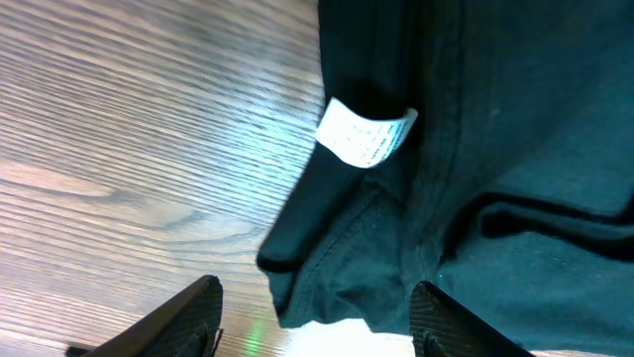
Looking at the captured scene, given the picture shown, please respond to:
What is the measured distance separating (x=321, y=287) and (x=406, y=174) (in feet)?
0.247

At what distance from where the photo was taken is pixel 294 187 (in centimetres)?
14.4

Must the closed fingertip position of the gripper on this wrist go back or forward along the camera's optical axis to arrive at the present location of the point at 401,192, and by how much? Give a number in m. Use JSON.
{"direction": "forward", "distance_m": 0.033}

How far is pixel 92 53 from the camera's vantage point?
11.4cm

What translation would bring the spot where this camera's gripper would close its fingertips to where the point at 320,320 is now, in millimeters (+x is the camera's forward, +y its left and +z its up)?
(78, -2, -42)

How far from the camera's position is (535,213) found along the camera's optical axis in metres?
0.122

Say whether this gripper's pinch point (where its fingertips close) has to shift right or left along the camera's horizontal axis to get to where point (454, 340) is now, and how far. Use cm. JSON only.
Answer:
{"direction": "right", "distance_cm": 3.0}

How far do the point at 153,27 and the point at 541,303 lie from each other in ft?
0.655

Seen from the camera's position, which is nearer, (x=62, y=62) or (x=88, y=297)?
(x=62, y=62)

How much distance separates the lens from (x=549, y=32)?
0.087 meters

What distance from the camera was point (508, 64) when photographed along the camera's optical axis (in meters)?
0.092

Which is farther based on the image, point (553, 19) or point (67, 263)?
point (67, 263)

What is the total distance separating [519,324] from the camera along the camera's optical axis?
0.538ft

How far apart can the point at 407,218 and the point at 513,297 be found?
2.74 inches

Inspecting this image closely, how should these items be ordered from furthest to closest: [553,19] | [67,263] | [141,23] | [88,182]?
[67,263] → [88,182] → [141,23] → [553,19]

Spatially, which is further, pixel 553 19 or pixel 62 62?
pixel 62 62

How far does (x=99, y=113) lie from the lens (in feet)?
0.422

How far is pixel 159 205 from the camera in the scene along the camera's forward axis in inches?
6.21

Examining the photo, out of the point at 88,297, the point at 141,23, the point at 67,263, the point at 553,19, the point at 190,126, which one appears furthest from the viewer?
the point at 88,297

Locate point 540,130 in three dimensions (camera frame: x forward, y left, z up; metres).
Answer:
(0.103, -0.072, 0.016)

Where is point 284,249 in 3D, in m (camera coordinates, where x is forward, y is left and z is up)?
(0.165, 0.017, -0.036)

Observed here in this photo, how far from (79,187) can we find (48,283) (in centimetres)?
10.8

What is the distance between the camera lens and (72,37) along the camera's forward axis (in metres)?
0.111

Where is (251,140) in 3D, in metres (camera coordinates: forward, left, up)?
(0.130, 0.027, 0.016)

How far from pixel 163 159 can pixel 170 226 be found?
4.4 centimetres

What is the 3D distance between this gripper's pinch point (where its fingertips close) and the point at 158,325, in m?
0.045

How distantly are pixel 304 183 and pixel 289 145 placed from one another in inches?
0.77
